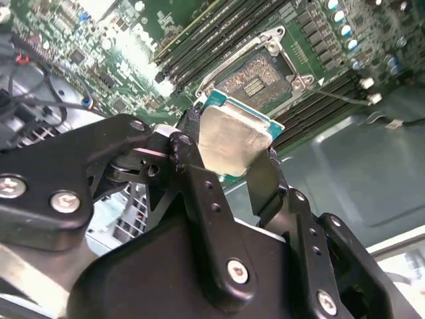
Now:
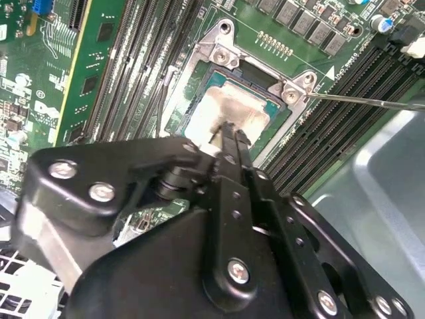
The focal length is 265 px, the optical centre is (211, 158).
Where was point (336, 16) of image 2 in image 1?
[335, 51]
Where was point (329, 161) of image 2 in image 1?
[299, 135]
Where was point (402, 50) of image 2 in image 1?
[359, 81]
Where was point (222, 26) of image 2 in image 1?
[278, 30]
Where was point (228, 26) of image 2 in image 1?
[281, 31]
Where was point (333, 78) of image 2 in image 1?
[321, 84]
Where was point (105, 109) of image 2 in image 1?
[184, 49]
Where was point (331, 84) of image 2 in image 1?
[319, 87]
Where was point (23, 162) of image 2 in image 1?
[96, 63]
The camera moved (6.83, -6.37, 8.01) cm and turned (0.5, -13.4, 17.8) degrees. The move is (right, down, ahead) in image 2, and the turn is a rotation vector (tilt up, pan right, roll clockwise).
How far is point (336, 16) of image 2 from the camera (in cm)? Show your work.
In image 1: (335, 51)
Lens distortion: small
Corrected for the turn = (335, 51) rotated by (-0.5, 13.4, -17.8) degrees = (373, -8)
Disparity in x = 373 - 336 = 37 px
Pixels from centre = 373 - 211 = 162 px
Depth = (focal length × move right - pixels from centre × move ahead) / disparity = (265 × 6.83 - 162 × 8.01) / 37 = (1809.95 - 1297.62) / 37 = 512.33 / 37 = 13.8 cm
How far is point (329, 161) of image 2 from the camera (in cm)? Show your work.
In image 1: (299, 135)
Lens distortion: small
Corrected for the turn = (299, 135) rotated by (-0.5, 13.4, -17.8) degrees = (361, 96)
Disparity in y = 96 - 161 = -65 px
Pixels from centre = 96 - 158 = -62 px
Depth = (focal length × move down - pixels from centre × move ahead) / disparity = (265 × (-6.37) - (-62) × 8.01) / (-65) = (-1688.05 - (-496.62)) / (-65) = -1191.43 / (-65) = 18.3 cm
